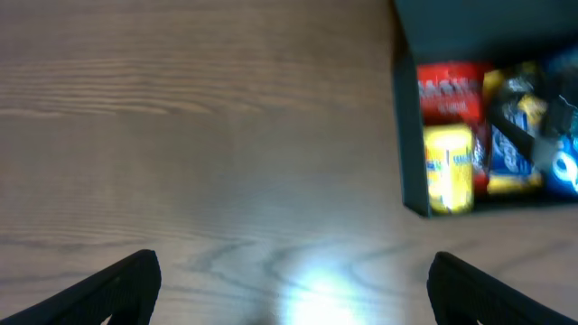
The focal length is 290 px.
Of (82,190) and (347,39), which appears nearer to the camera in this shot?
(347,39)

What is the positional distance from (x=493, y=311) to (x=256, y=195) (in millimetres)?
354

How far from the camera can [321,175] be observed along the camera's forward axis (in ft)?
1.31

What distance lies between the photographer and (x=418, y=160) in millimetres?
329

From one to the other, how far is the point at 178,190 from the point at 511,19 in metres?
0.45

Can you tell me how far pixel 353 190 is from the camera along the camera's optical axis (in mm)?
397

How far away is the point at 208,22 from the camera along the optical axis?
0.40m

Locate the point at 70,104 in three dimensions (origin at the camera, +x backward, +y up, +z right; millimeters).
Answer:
(-420, 84, -319)

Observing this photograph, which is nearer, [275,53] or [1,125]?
[275,53]

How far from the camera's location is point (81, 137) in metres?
0.42

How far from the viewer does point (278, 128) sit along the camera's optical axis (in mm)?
402

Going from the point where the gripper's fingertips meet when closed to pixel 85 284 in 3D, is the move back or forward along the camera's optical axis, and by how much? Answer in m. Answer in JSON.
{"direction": "back", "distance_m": 0.025}

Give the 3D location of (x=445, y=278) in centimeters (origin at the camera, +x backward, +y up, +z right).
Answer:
(-8.4, -3.3, 4.4)

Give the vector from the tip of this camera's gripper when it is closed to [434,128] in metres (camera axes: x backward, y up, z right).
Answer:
(-0.221, 0.070, 0.156)

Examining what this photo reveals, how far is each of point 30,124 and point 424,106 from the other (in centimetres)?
54.7

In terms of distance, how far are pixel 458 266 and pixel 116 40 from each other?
1.607 ft

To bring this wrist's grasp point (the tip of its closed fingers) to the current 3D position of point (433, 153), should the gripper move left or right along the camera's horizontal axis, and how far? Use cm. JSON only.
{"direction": "right", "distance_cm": 15.3}

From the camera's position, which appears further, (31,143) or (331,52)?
(31,143)

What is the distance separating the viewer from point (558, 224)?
38.1cm

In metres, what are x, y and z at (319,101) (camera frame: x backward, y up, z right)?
(-0.397, 0.082, 0.038)

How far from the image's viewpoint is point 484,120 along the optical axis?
34.0 cm

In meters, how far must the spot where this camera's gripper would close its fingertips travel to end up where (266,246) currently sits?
0.32

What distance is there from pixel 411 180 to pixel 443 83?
12.4 centimetres

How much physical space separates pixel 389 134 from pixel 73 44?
1.526ft

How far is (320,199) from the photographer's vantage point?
40.1 centimetres
